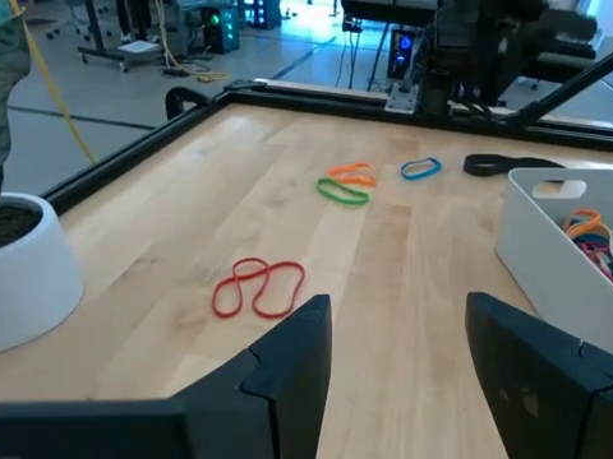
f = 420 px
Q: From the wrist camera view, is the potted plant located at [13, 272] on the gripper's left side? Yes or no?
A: yes
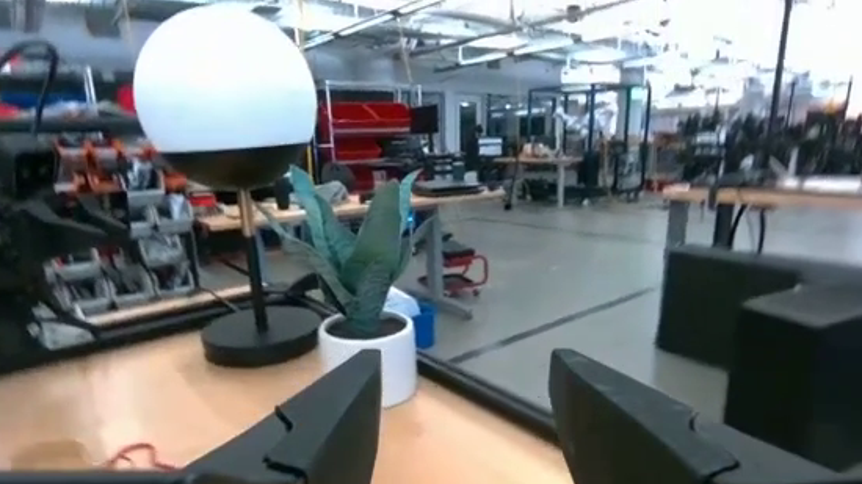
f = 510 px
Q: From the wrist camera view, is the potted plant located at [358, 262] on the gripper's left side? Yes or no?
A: yes
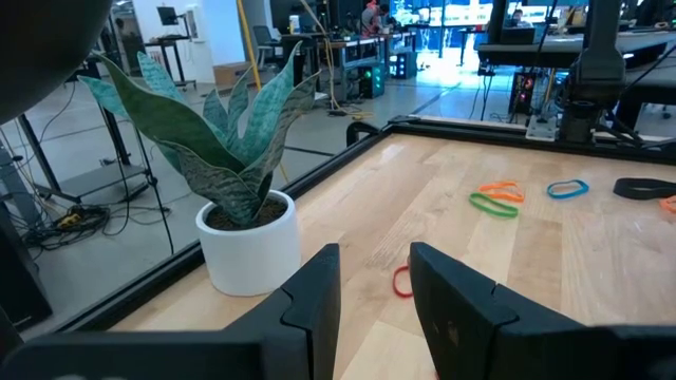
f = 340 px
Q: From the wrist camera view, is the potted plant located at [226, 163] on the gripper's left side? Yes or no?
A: yes
